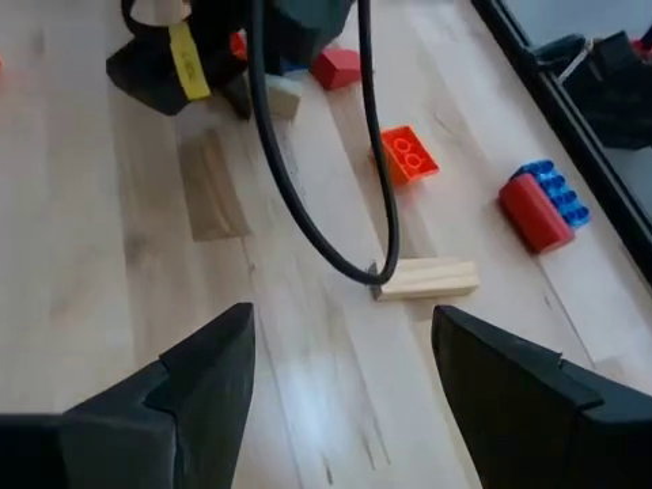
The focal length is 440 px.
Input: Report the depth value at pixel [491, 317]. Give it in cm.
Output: 32.3
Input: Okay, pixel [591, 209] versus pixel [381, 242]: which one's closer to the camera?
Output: pixel [381, 242]
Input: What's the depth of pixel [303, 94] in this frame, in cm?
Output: 38.2
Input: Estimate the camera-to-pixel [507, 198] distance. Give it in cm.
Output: 36.8
